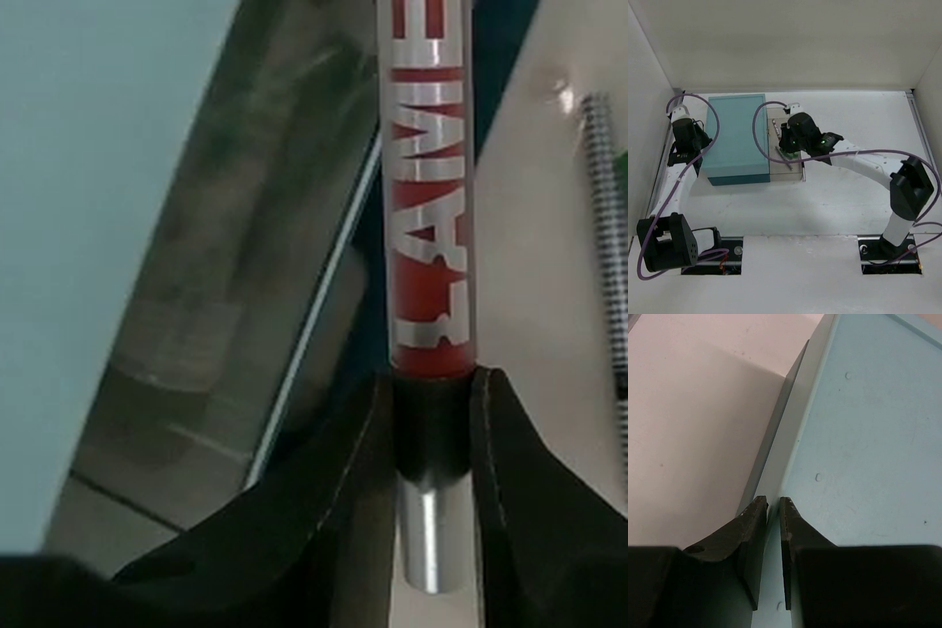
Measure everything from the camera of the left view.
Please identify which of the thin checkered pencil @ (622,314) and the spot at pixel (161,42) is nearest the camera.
The spot at pixel (161,42) is nearer.

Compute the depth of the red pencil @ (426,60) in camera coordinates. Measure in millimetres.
It's about 127 mm away.

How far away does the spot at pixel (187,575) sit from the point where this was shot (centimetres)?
About 7.4 cm.

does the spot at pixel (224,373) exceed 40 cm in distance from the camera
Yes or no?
no

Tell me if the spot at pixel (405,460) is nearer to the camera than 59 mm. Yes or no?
no

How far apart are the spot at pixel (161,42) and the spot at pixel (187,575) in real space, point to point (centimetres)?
Approximately 11.0 cm.

